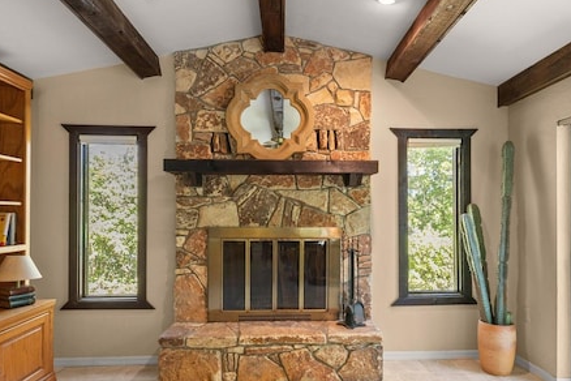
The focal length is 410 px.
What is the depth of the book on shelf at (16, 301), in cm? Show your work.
Endpoints: (0, 303), (36, 298)
Physical size ≈ 26.8 cm
Size in the image = sqrt((36 - 0)^2 + (303 - 298)^2) = 36 px
Depth = focal length * physical size / size in the image = 410 * 26.8 / 36 = 305.2 cm
